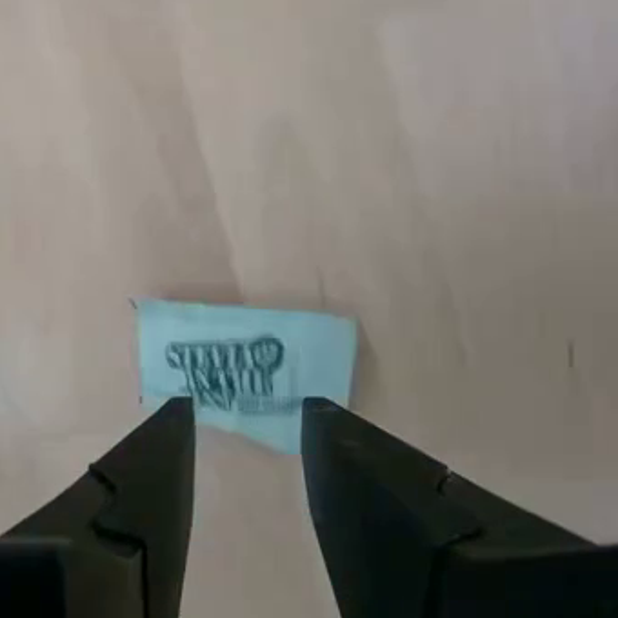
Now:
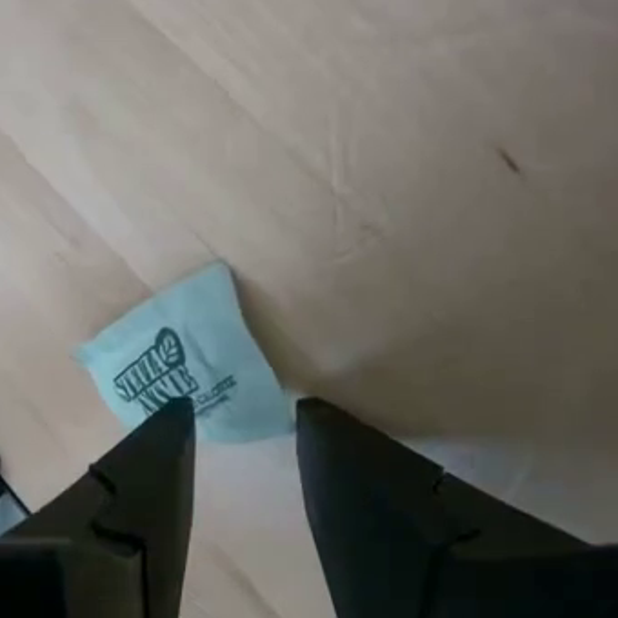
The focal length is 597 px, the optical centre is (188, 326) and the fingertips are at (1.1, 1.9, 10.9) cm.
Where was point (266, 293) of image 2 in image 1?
[375, 355]
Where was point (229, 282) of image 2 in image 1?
[354, 336]
